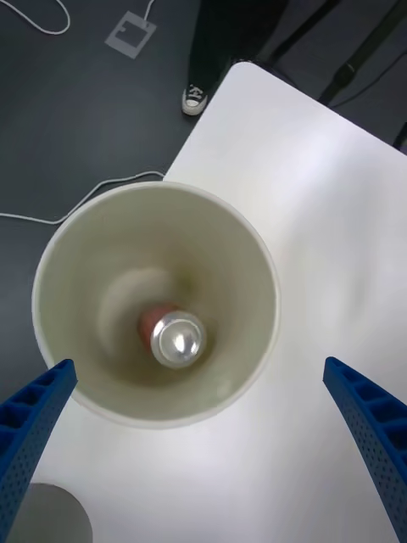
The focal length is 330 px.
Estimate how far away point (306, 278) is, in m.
0.578
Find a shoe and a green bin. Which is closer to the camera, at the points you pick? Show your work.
Shoe: at (194, 98), depth ≈ 144.4 cm
Green bin: at (246, 255), depth ≈ 33.1 cm
Depths: 33.1 < 144.4
Closer: green bin
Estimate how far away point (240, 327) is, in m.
0.358
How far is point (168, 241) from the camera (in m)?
0.400
